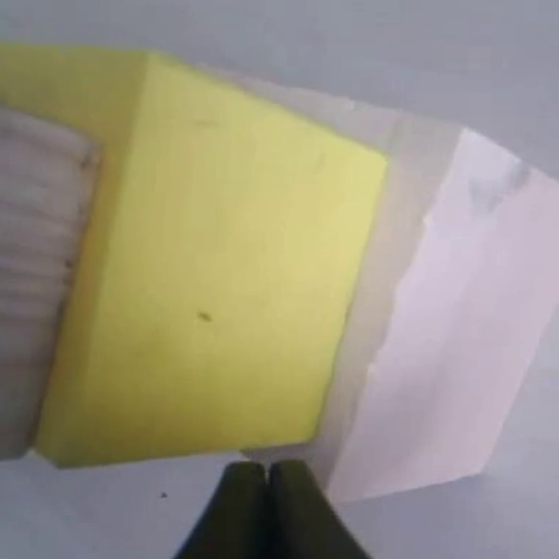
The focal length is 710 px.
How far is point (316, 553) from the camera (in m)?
0.086
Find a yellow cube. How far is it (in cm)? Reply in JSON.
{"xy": [234, 209], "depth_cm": 11.2}
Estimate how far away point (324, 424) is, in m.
0.144
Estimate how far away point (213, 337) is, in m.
0.117
